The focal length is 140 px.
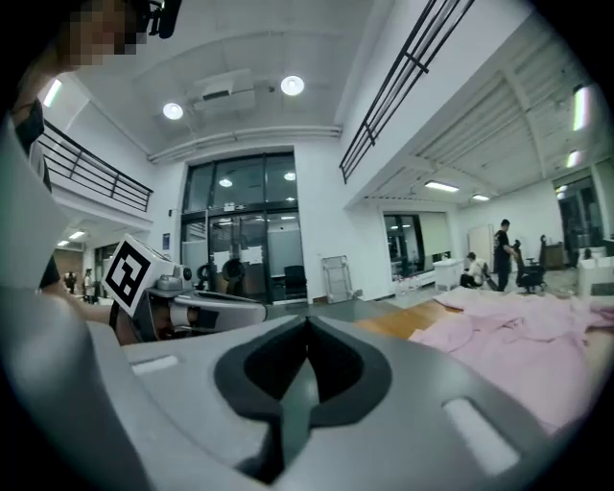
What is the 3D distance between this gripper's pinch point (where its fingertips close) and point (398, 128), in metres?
2.434

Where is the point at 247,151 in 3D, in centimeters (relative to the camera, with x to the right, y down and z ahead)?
(-178.8, -278.3, 363.5)

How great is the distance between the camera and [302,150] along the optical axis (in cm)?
381.8

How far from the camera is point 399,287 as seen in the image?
3.574 meters

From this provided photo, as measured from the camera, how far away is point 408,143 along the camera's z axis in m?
1.388

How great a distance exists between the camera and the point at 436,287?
3.383 meters

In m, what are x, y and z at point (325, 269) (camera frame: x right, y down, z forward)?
(0.412, 0.598, 3.451)

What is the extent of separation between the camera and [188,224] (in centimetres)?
339.9

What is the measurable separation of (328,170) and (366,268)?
295.4 centimetres

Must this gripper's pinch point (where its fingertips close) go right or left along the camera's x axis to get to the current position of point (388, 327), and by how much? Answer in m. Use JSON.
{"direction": "right", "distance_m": 0.339}

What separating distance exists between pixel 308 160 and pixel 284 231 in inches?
85.16

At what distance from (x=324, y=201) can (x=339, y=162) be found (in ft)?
4.554

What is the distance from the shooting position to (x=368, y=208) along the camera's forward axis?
153.61 inches

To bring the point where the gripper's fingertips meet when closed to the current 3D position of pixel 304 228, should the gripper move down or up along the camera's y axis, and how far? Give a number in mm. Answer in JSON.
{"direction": "up", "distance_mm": 474}

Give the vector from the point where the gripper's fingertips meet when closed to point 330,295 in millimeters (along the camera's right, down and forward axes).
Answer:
(521, 1141, 3179)

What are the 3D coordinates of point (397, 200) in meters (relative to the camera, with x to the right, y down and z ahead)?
(2.830, -1.416, 4.075)

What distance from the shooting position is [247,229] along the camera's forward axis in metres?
3.673

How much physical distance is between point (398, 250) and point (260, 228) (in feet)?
14.081

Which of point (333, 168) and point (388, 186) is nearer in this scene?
point (388, 186)

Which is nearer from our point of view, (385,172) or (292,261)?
(385,172)

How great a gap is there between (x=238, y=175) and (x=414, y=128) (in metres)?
4.273

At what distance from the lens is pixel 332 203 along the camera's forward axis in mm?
3758

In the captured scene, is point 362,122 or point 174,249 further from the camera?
point 174,249

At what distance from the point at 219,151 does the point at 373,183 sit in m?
4.230

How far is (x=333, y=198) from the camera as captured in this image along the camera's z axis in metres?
3.774

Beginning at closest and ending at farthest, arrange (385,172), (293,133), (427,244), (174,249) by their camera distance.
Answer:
(385,172), (174,249), (293,133), (427,244)

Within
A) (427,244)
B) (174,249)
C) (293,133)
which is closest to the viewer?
(174,249)
